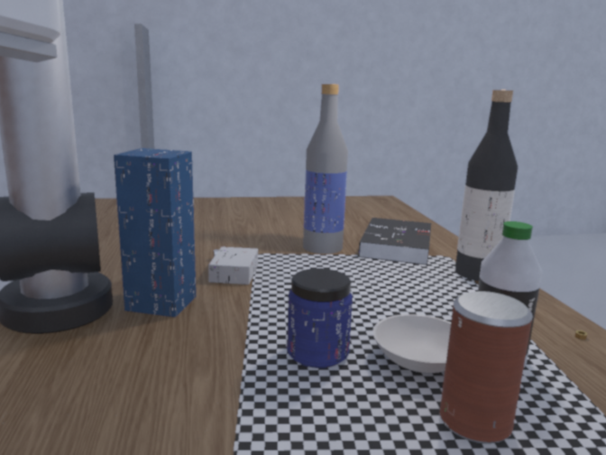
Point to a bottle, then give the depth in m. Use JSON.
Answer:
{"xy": [487, 190], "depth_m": 0.791}

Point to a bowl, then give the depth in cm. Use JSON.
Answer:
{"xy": [414, 341], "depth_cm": 62.0}

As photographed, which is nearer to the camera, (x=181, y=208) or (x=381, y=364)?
(x=381, y=364)

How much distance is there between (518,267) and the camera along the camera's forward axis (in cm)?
54.4

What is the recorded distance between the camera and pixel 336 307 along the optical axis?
543mm

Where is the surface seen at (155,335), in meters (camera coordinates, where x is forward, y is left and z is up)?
(0.626, 0.181, -0.133)

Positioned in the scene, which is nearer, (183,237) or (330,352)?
(330,352)

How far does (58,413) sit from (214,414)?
5.72 inches

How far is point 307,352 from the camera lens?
1.823 feet

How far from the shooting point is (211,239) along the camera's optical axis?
3.275 ft

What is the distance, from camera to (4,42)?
197mm

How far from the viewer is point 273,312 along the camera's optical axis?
69.5 cm

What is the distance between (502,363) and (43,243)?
1.693ft

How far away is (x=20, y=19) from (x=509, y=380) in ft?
1.400

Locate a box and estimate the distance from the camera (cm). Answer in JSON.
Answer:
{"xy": [234, 265], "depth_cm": 77.9}

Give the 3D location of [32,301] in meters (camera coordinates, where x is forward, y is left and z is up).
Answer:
(0.627, 0.334, -0.091)

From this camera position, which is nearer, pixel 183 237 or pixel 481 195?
pixel 183 237

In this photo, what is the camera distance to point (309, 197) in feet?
3.028

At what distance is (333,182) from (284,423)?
509mm

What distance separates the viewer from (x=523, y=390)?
53.7cm
